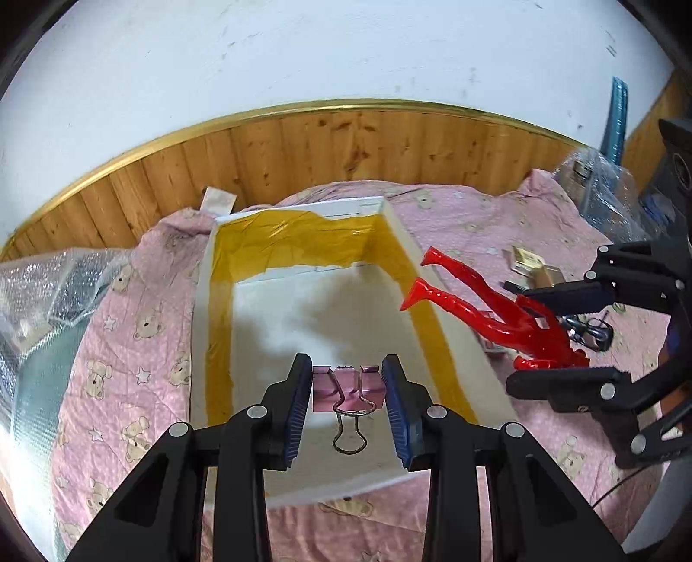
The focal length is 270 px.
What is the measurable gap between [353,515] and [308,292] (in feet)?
0.961

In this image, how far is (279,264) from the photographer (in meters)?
0.377

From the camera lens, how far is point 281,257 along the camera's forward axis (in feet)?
1.211

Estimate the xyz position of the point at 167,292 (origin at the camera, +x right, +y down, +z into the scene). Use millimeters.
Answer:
(-296, 0, 369)

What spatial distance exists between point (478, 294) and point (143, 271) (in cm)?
48.6

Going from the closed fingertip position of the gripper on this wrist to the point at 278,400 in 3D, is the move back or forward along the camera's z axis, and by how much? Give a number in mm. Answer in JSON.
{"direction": "back", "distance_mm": 43}

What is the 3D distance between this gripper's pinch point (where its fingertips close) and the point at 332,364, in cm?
18.0

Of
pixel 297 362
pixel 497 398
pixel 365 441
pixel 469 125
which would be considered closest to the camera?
pixel 297 362

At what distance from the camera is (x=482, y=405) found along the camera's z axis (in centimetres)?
18.1

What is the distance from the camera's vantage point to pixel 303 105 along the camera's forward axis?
1.224 ft

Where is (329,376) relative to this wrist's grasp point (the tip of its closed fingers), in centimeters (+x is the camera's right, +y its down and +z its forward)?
(-0.8, 0.5, -0.8)

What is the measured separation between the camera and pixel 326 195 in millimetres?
497

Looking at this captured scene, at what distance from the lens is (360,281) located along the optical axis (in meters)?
0.394

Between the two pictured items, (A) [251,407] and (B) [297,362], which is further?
(B) [297,362]

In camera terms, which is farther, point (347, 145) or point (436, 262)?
point (347, 145)

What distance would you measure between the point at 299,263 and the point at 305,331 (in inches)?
4.26

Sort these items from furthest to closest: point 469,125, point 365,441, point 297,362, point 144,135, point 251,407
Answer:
point 469,125, point 144,135, point 365,441, point 297,362, point 251,407

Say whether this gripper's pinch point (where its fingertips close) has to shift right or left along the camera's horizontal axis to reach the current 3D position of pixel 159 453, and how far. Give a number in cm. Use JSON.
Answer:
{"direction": "left", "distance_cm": 5.4}

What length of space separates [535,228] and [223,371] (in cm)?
69.0

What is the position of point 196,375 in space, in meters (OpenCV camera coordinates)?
(-0.119, 0.065, 0.179)

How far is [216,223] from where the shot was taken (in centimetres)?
29.4

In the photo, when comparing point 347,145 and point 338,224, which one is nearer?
point 338,224

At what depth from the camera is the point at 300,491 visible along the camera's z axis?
8.05 inches

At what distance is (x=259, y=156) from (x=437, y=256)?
0.429 metres

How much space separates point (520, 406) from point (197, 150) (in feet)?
2.080

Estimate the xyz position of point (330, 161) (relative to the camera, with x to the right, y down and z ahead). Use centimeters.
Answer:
(-3.0, -25.3, 46.5)

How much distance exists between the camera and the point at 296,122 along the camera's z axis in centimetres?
39.3
